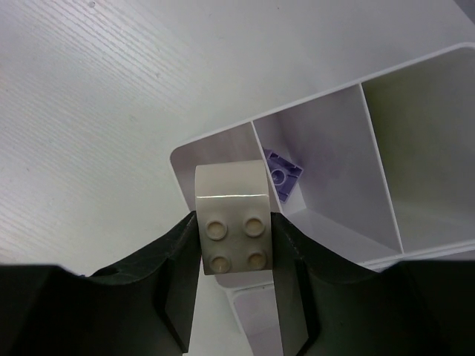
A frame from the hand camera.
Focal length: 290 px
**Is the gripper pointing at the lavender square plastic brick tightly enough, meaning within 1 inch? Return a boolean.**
False

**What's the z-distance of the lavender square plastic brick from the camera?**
9.1 inches.

